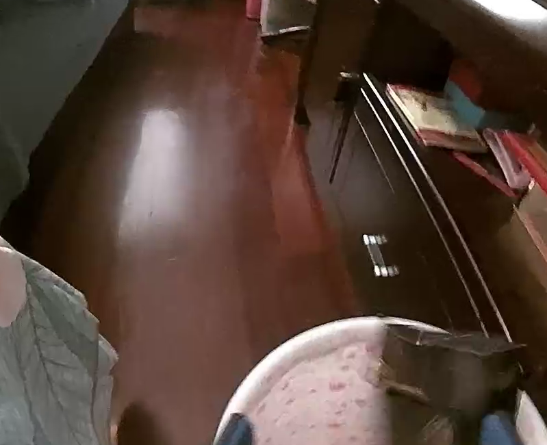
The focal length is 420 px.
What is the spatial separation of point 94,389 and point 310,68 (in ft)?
3.38

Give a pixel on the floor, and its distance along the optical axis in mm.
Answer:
[161, 128], 1263 mm

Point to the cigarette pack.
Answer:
(452,422)

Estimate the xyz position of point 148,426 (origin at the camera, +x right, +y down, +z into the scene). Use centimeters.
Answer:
(-23.0, 33.1, 63.7)

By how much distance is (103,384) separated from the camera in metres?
0.31

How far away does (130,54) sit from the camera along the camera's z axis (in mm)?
1662

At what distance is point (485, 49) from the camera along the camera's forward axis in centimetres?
37.2

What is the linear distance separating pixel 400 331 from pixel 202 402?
0.53 m

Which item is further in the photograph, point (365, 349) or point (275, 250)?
point (275, 250)

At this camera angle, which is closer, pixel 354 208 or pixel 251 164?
pixel 354 208

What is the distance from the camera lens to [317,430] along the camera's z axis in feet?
1.21

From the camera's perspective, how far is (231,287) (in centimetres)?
86.2

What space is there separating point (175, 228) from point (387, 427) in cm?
73.7

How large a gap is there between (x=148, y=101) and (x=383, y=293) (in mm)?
1102

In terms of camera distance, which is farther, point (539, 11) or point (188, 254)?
point (188, 254)

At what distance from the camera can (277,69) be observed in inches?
64.63

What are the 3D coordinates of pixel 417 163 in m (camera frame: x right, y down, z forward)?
(0.188, -0.083, 0.538)

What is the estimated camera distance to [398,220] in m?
0.59

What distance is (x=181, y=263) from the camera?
0.90 m
